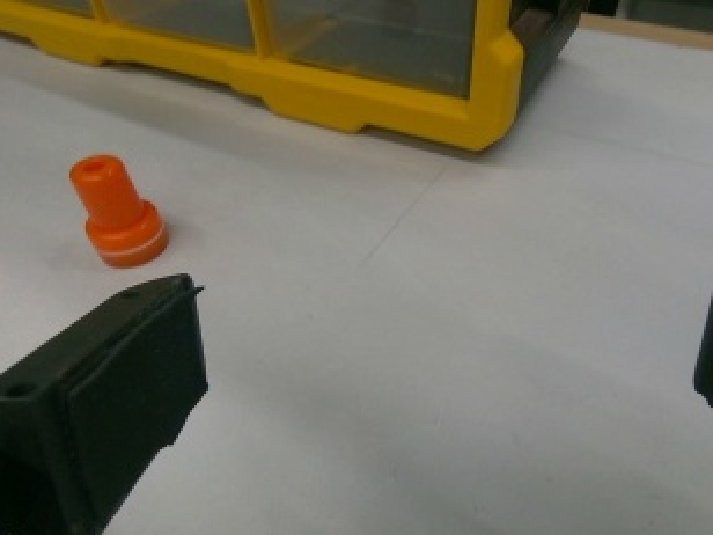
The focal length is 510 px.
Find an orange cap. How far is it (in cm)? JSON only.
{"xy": [126, 225], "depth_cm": 18.4}
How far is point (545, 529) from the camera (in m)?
0.130
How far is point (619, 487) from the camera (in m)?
0.137
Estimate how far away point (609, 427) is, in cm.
14.9
